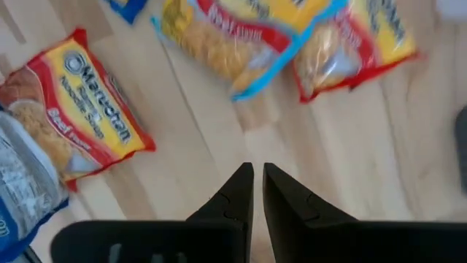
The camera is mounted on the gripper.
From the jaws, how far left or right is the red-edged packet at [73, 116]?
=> left by 173 mm
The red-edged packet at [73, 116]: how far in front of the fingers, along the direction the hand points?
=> about 127 mm
